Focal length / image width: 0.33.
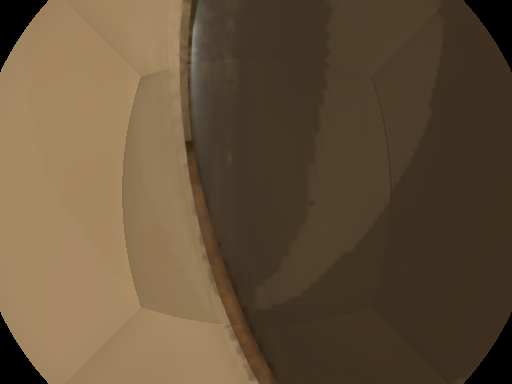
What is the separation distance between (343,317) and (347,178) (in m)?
0.14

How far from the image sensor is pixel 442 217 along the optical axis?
46 millimetres

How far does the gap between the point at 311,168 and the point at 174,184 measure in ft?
0.53

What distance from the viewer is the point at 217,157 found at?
0.55 metres

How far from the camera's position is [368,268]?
3.74 inches

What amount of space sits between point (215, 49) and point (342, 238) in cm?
52.6

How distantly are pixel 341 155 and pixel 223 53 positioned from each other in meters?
0.37

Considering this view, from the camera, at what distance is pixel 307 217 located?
15.9 centimetres

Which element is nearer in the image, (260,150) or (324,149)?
(324,149)

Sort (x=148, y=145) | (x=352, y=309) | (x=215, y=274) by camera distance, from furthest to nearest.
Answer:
(x=215, y=274), (x=352, y=309), (x=148, y=145)

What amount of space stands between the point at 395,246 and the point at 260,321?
628mm

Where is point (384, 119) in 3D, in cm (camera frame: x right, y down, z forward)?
(7.0, -4.0, 6.9)

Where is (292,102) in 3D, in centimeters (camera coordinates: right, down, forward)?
(3.4, -8.3, 14.1)

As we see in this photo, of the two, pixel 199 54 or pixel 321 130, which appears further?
pixel 199 54

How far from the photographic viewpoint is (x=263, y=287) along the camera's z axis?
359 millimetres

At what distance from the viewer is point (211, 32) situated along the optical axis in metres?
0.36

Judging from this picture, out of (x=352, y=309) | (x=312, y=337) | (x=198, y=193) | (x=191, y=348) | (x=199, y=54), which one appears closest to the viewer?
(x=191, y=348)

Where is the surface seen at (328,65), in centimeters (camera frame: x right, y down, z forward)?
(5.2, -9.0, 9.0)

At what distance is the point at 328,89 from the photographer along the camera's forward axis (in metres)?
0.10

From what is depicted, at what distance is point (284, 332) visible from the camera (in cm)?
28.7

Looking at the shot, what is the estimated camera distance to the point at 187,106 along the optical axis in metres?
2.30

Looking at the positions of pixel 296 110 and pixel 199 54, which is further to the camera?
pixel 199 54

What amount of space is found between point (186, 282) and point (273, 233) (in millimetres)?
156
